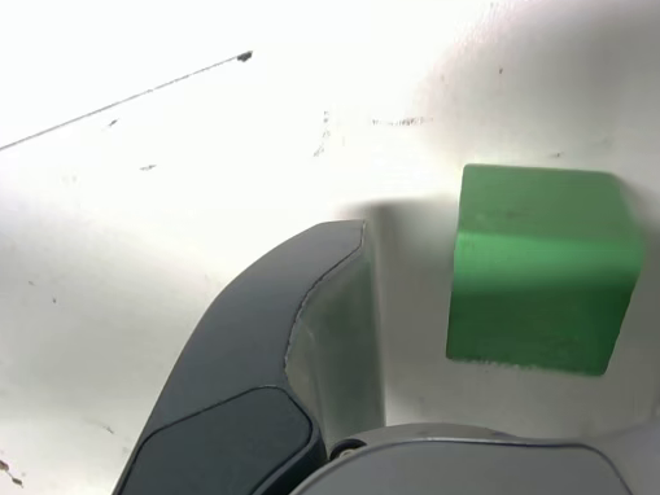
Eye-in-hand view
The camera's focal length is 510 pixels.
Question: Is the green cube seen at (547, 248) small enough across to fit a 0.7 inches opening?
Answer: no

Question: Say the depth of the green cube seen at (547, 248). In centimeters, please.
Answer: around 10.8 centimeters

